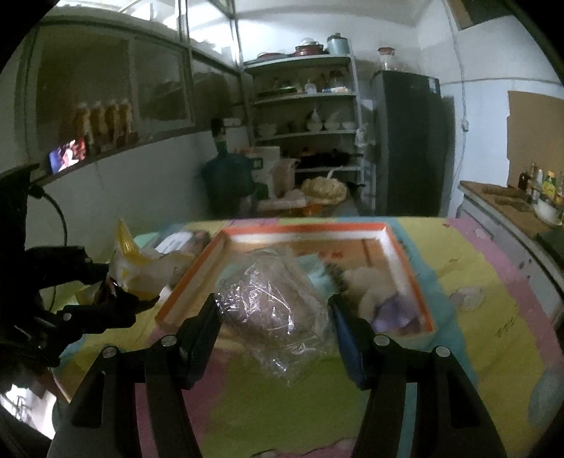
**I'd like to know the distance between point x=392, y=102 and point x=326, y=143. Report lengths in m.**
~0.80 meters

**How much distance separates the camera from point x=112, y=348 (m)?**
~0.06 meters

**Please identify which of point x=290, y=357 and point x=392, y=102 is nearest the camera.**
point x=290, y=357

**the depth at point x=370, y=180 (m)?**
~1.96 meters

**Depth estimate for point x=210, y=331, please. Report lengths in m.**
~0.09 meters

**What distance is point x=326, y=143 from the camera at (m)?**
~1.96 meters

